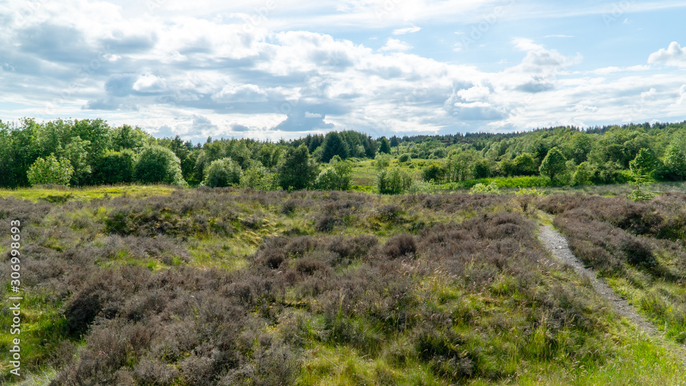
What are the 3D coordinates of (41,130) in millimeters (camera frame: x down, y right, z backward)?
(-9943, -48021, -47938)

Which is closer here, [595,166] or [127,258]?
[127,258]

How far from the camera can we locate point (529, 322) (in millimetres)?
6574

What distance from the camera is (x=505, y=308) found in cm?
696

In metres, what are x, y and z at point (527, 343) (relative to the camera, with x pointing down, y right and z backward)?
(3.05, 3.73, -6.07)

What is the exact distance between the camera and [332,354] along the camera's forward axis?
5547mm

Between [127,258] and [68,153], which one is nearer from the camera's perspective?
[127,258]

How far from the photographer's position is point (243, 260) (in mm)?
13648

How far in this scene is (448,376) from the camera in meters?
5.23

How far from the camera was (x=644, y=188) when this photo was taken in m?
19.7

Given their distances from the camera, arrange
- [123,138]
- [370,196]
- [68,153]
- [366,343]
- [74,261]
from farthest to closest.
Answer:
[123,138]
[68,153]
[370,196]
[74,261]
[366,343]

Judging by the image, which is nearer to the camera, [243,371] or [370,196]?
[243,371]

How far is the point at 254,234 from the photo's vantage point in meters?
17.2

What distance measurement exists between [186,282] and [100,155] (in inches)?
2199

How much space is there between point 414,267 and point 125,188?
2359cm

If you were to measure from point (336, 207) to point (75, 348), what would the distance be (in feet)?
52.1

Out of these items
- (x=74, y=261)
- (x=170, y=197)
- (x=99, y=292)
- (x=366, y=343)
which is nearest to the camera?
(x=366, y=343)

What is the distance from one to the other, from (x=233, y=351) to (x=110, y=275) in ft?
18.3

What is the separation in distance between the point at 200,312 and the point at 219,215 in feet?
41.1

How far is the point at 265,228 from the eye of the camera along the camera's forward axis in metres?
18.1

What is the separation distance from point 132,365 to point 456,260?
8.27 meters

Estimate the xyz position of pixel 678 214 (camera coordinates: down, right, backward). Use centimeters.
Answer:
(105, 1656, -1488)

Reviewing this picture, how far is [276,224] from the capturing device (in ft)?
62.1
